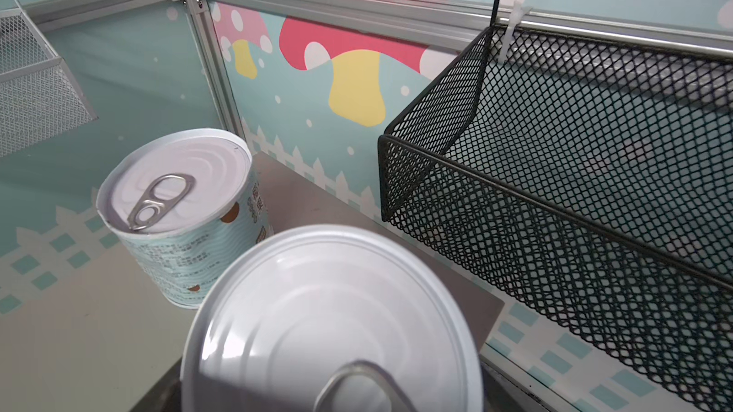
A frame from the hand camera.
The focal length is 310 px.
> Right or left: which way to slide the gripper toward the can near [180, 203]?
Left.
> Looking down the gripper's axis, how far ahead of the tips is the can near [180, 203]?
0.067 meters.
